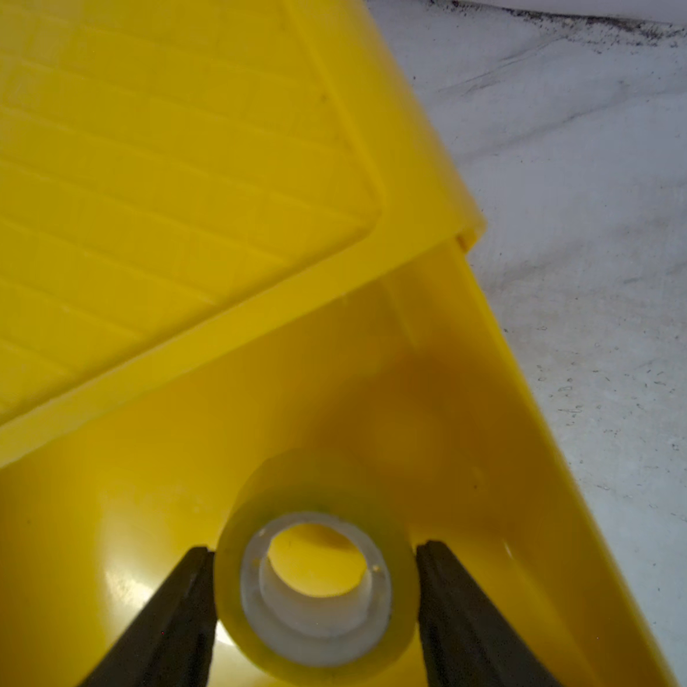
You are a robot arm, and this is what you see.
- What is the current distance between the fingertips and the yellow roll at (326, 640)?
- roughly 14mm
